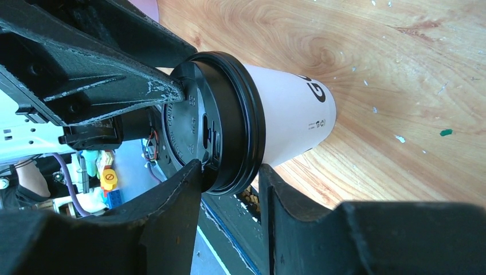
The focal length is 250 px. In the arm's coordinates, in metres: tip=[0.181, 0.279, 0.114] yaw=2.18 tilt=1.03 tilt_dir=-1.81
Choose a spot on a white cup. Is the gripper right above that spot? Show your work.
White cup: pixel (297, 99)
Spot straight below the gripper: (322, 142)
Offset right in the picture ≈ 0.016 m, after correcting for the viewing angle (in raw pixels, the point is left of the landing spot)
Offset up in the picture ≈ 0.039 m
Picture right, in the arm's axes = (cos(yaw), sin(yaw)) = (cos(2.18), sin(2.18)) = (-0.572, 0.820)
Picture up, in the arm's axes = (-sin(yaw), cos(yaw)) = (-0.820, -0.572)
Move = offset right × picture right + offset up × picture up = 0.016 × (-0.572, 0.820) + 0.039 × (-0.820, -0.572) = (-0.041, -0.009) m
Target = tip + move = (0.181, 0.279) + (-0.041, -0.009) = (0.140, 0.270) m
Distance to move = √((-0.041)² + (-0.009)²) = 0.042 m
Lined up (within 0.02 m)? 0.042 ≥ 0.02, so no
